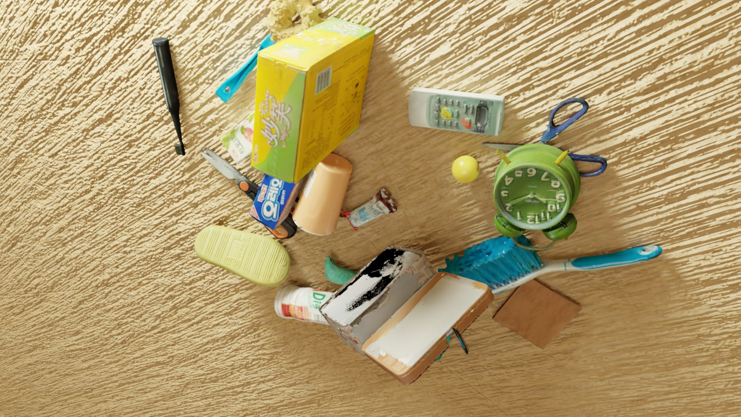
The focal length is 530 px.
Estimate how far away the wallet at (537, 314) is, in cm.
88.3
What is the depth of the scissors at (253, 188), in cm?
96.0
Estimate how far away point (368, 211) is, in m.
0.881
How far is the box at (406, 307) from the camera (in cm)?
80.6
